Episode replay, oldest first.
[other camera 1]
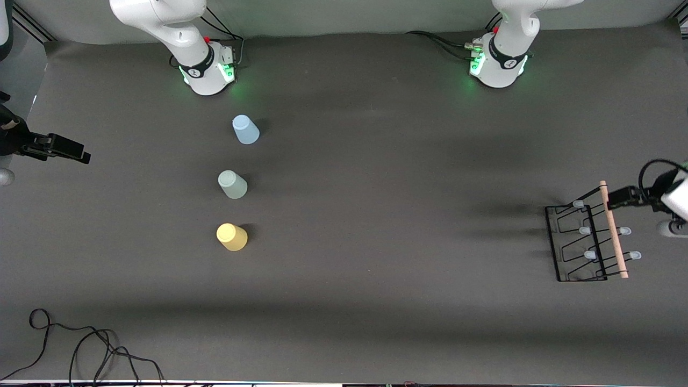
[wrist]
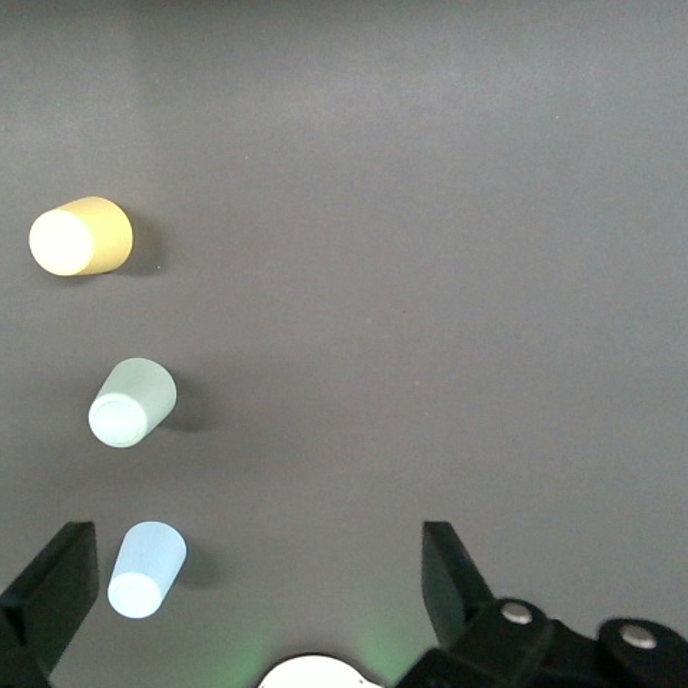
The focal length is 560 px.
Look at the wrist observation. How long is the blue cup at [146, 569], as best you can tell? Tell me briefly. 0.102 metres or so.
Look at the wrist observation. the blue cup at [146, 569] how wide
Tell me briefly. Something like 0.067 metres.
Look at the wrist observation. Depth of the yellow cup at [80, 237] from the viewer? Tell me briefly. The yellow cup at [80, 237] sits about 0.471 metres away.
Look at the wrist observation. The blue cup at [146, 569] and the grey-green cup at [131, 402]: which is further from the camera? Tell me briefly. The blue cup is more distant.
